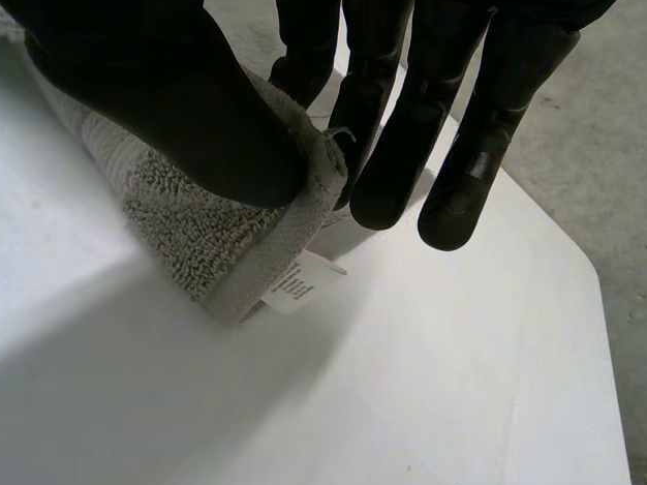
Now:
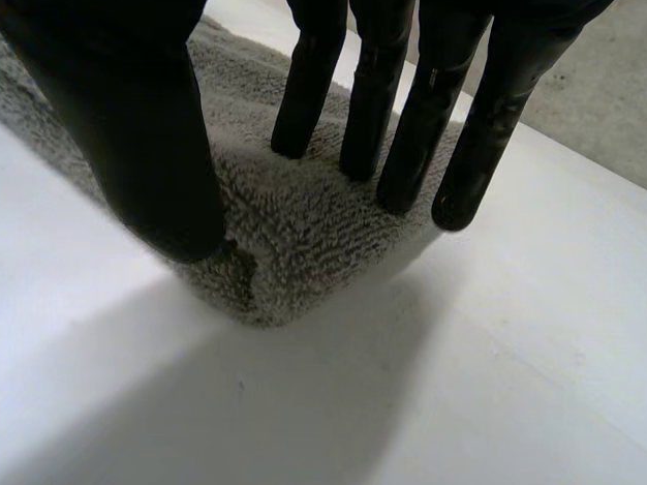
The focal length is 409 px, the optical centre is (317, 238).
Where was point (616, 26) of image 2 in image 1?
out of view
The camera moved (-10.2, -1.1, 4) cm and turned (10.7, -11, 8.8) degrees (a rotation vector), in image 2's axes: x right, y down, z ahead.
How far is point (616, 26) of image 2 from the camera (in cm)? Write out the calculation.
Same point in image 1: out of view, so can't triangulate
Depth ≈ 52.7 cm
